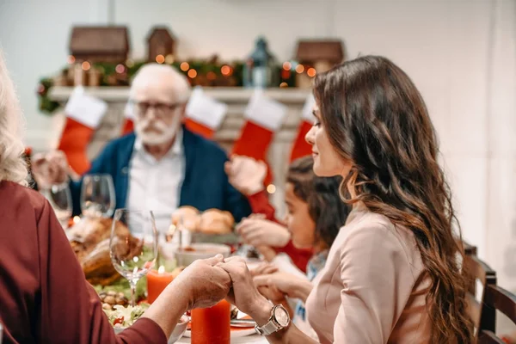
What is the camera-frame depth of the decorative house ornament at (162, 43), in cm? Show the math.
Opposite edges: (156, 26), (156, 61)
Real size across the view ≈ 24.7 cm
Size in pixels = 61 - 26 = 35 px
Focal length ≈ 600 px
Depth = focal length · real size / size in pixels = 600 · 24.7 / 35 = 423.4 cm
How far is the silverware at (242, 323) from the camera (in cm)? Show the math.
Opposite edges: (230, 323), (255, 323)
Real size across the view ≈ 5.5 cm
Size in pixels = 255 - 230 = 25 px
Depth = focal length · real size / size in pixels = 600 · 5.5 / 25 = 132.0 cm
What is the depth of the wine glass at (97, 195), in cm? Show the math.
Opposite edges: (97, 174), (97, 216)
Real size across the view ≈ 16.0 cm
Size in pixels = 216 - 174 = 42 px
Depth = focal length · real size / size in pixels = 600 · 16.0 / 42 = 228.6 cm
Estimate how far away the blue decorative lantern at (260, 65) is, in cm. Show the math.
Opposite edges: (260, 35), (260, 88)
Real size across the view ≈ 36.1 cm
Size in pixels = 88 - 35 = 53 px
Depth = focal length · real size / size in pixels = 600 · 36.1 / 53 = 408.7 cm
